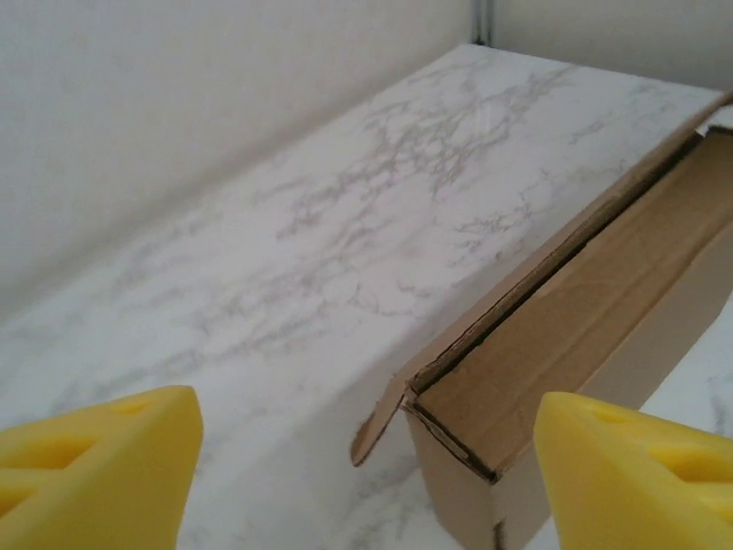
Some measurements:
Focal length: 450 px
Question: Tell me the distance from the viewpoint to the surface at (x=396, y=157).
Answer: 62.4cm.

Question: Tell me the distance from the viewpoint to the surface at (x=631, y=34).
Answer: 68.7cm.

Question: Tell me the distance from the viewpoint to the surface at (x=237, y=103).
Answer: 63.9cm.

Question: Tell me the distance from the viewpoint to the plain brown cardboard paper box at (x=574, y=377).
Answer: 19.4cm.

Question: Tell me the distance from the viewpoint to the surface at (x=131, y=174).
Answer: 59.2cm.

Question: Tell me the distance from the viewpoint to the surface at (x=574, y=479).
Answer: 7.9cm.

